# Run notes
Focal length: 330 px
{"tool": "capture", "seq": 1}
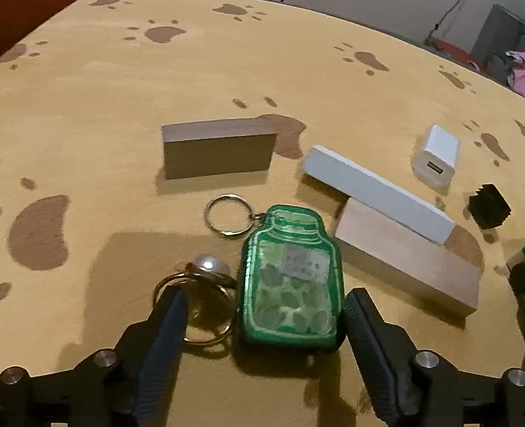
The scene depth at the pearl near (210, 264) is 129 millimetres.
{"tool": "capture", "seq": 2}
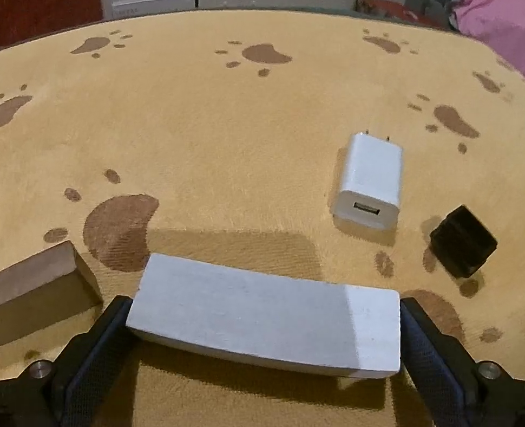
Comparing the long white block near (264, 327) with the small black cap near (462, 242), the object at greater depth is the small black cap.
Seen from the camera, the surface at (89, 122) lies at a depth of 191 millimetres.
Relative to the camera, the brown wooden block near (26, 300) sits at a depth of 95 millimetres.
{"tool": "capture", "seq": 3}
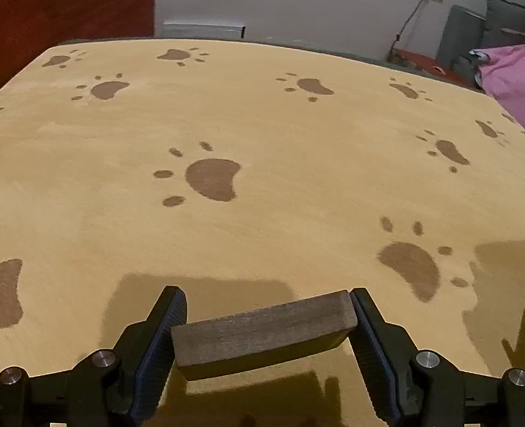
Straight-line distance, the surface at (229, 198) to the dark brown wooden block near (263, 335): 126 millimetres.
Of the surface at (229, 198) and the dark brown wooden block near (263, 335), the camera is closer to the dark brown wooden block near (263, 335).
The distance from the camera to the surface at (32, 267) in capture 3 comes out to 151 millimetres.
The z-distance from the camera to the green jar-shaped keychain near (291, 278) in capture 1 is 129 millimetres.
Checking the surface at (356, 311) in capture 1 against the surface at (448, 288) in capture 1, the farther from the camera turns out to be the surface at (448, 288) in capture 1.
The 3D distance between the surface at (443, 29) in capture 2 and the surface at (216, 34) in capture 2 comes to 1348 millimetres.
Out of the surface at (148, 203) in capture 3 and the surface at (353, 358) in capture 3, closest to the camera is the surface at (353, 358) in capture 3.
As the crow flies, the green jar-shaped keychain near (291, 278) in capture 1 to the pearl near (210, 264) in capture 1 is 32 millimetres.
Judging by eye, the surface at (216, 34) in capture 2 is 282 millimetres from the camera.
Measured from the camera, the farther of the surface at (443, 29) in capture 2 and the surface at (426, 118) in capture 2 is the surface at (443, 29) in capture 2.
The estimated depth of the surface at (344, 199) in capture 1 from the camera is 190 millimetres.
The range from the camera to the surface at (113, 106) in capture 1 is 201 millimetres.
